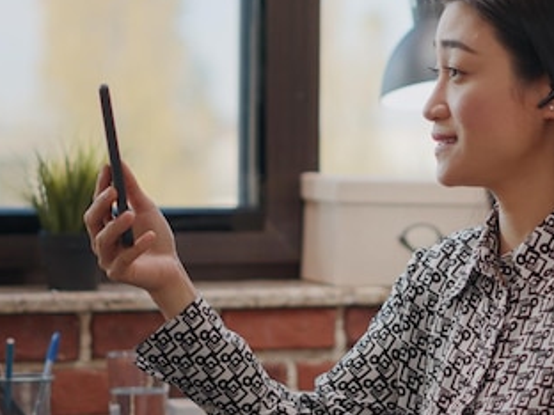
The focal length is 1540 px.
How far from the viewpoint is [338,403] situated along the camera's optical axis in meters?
1.70

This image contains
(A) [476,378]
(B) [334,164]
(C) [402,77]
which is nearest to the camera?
(A) [476,378]

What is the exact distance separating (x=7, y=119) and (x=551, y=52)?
1023mm

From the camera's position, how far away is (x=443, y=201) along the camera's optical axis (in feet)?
7.95

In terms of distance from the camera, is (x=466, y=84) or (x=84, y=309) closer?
(x=466, y=84)

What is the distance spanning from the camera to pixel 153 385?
1968 millimetres

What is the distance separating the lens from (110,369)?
1.97 metres

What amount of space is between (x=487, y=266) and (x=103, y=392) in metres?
0.76

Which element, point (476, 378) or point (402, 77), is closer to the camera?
point (476, 378)

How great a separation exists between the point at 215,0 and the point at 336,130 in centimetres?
28

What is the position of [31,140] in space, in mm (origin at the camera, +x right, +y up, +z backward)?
(-364, 99, -2324)

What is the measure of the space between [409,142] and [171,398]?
0.64 meters

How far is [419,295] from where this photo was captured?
1.71 metres

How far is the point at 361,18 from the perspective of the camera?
2507 millimetres

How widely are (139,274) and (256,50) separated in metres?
0.92

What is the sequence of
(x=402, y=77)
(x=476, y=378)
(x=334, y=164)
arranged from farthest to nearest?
(x=334, y=164), (x=402, y=77), (x=476, y=378)

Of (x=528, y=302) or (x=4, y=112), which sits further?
(x=4, y=112)

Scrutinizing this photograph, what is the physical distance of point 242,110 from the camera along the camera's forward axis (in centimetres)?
246

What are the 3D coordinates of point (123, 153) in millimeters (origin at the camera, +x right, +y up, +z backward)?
(-233, 82, -2372)

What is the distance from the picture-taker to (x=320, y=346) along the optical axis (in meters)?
2.28

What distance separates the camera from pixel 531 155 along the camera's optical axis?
1.60 meters

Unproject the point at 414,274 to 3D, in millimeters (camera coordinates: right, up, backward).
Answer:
(155, -75, -1734)

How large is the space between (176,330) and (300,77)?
938mm
